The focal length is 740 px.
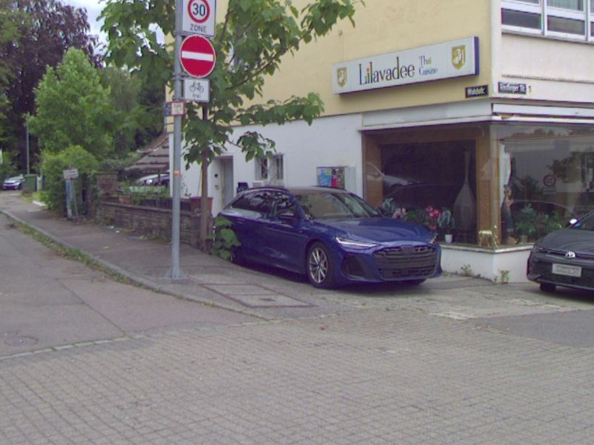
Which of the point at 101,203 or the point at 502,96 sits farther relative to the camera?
the point at 101,203

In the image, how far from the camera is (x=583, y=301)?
35.8 feet

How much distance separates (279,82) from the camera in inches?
666

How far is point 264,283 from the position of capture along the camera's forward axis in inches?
404

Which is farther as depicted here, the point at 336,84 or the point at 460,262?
the point at 336,84

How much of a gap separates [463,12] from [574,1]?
2.55 m

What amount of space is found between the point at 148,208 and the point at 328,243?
574 centimetres

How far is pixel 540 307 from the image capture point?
33.0 ft

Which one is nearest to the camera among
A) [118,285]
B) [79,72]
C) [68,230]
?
[118,285]

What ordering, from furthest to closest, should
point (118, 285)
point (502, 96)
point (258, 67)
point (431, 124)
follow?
1. point (258, 67)
2. point (431, 124)
3. point (502, 96)
4. point (118, 285)

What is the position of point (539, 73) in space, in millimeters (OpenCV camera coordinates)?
(4085, -2480, 13078)

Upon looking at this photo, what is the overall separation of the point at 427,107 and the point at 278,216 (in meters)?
3.64

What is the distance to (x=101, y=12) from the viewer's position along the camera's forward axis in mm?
13365

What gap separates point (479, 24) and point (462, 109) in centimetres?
141

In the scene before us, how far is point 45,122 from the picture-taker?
42.4 metres

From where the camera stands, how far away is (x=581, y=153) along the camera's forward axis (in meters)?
16.2

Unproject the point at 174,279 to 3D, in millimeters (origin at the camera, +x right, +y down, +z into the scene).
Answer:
(-1660, 753, 9891)

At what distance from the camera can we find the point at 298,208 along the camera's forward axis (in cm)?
1383

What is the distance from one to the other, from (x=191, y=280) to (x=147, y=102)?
428cm

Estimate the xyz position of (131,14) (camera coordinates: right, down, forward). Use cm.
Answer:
(-271, -328, 1165)

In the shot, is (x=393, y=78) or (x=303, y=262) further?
(x=393, y=78)

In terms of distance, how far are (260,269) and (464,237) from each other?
396cm

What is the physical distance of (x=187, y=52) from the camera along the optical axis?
33.6ft
